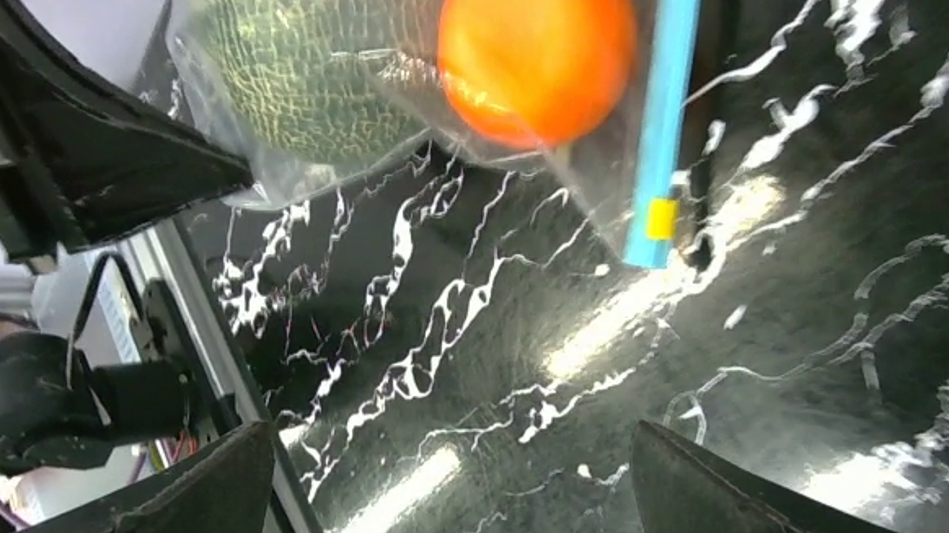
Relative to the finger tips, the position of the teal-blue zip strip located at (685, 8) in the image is higher.
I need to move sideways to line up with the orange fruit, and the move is 30 millimetres right.
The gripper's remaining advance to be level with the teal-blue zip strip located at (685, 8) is 143 millimetres.
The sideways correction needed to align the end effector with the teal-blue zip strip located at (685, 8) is 79 millimetres right.
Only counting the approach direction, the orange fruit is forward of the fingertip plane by 141 millimetres.
